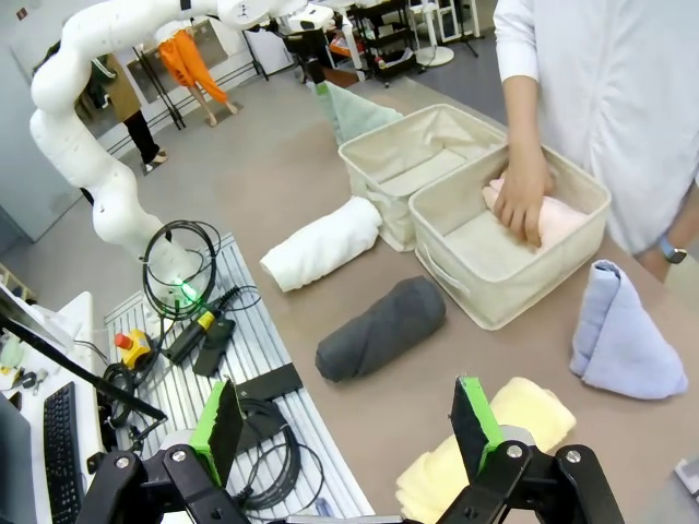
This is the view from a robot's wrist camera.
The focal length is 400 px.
(1) If one sentence says the blue cone is not left of centre and another says the blue cone is not right of centre, which sentence is correct, the first or the second?
Solution: the first
(2) Sweeping the blue cone away from the dark grey roll at (382,329) means moving it which way in the image, left or right?
Solution: right
(3) From the camera's view, can you rule out the dark grey roll at (382,329) being to the left of the yellow roll at (533,414)?
Solution: no
